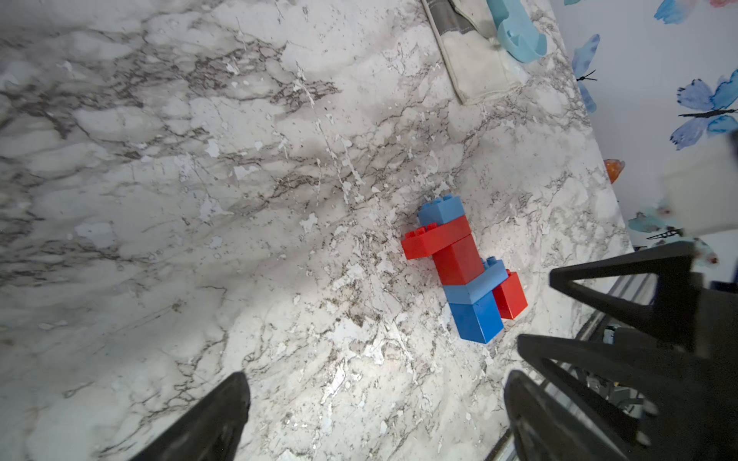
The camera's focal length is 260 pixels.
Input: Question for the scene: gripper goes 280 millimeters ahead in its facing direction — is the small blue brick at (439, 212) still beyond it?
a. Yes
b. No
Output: b
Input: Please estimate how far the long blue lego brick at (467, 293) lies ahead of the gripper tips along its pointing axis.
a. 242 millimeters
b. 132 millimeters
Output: b
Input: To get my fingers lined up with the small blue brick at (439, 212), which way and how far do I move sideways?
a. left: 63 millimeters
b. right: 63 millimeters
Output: b
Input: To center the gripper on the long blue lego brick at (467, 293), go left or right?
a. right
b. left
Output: a
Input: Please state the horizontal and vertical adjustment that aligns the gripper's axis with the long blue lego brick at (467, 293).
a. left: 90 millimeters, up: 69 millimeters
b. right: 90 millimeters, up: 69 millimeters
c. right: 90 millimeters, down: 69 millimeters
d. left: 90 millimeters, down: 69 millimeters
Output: c
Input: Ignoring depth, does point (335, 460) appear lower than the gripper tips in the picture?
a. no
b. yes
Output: b
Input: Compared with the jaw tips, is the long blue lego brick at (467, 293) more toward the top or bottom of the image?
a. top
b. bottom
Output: a
